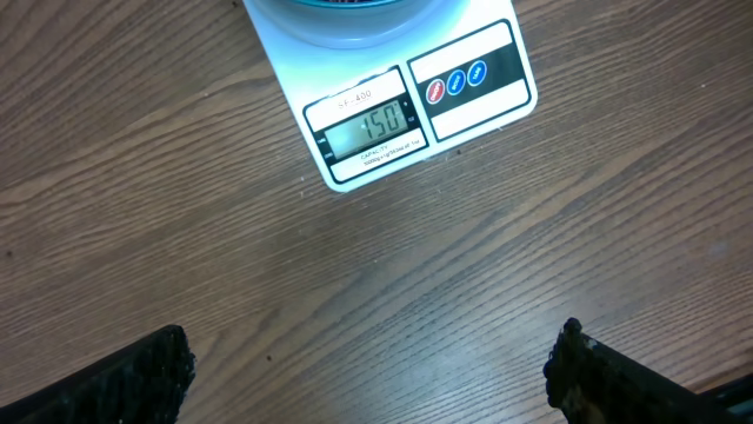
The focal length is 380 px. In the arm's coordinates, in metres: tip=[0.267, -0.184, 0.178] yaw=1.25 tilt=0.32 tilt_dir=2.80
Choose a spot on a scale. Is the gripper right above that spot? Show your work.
Scale: pixel (404, 71)
Going straight down, the gripper lands at: (375, 223)
Gap right in the picture ~ 0.017 m
Gap up in the picture ~ 0.103 m
Picture right, in the arm's axes = (cos(yaw), sin(yaw)) = (cos(1.25), sin(1.25)) = (0.315, 0.949)
Picture up, in the arm's axes = (-sin(yaw), cos(yaw)) = (-0.949, 0.315)
Move = gap right * picture right + gap up * picture up = 0.017 * (0.315, 0.949) + 0.103 * (-0.949, 0.315) = (-0.092, 0.049) m
Target = tip + move = (0.267, -0.184) + (-0.092, 0.049) = (0.175, -0.135) m
Length of the move = sqrt((-0.092)**2 + 0.049**2) = 0.104 m
Lined up (within 0.02 m)? 0.104 >= 0.02, so no
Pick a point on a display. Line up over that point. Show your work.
Display: pixel (380, 123)
Going straight down, the gripper lands at: (375, 223)
Gap right in the picture ~ 0.003 m
Gap up in the picture ~ 0.071 m
Picture right, in the arm's axes = (cos(yaw), sin(yaw)) = (cos(1.25), sin(1.25)) = (0.315, 0.949)
Picture up, in the arm's axes = (-sin(yaw), cos(yaw)) = (-0.949, 0.315)
Move = gap right * picture right + gap up * picture up = 0.003 * (0.315, 0.949) + 0.071 * (-0.949, 0.315) = (-0.066, 0.025) m
Target = tip + move = (0.267, -0.184) + (-0.066, 0.025) = (0.201, -0.159) m
Length of the move = sqrt((-0.066)**2 + 0.025**2) = 0.071 m
Lined up before moving (within 0.02 m)? 0.071 >= 0.02, so no
